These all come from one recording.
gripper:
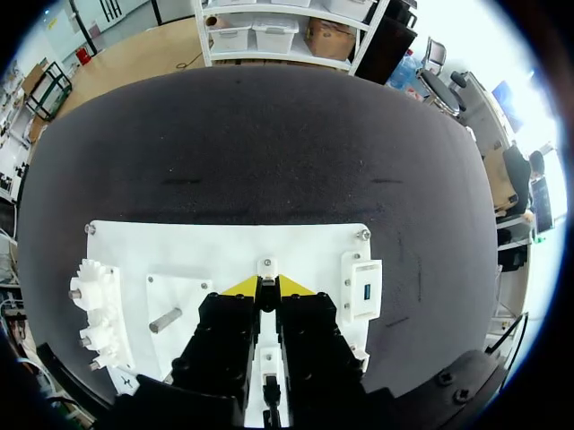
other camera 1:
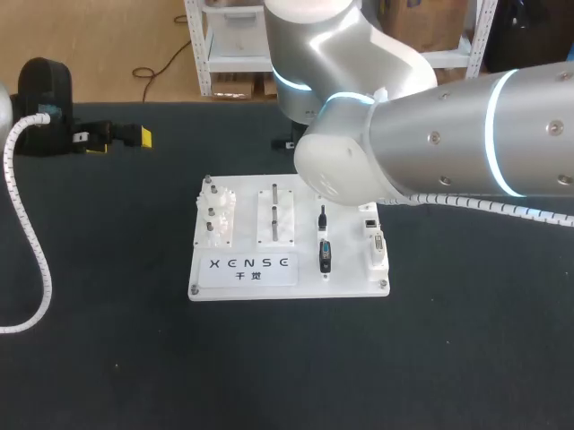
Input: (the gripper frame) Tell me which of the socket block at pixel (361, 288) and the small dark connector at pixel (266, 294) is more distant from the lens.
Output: the socket block
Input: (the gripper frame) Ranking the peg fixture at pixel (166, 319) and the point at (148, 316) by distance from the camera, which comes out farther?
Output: the point at (148, 316)
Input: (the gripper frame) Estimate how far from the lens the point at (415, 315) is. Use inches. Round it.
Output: 6 inches
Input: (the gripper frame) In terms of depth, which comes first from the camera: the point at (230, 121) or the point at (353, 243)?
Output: the point at (353, 243)
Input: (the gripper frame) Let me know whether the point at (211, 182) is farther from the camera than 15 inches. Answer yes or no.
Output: no
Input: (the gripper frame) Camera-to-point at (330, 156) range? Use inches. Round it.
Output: 7 inches
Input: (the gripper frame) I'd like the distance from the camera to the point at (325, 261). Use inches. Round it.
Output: 6 inches
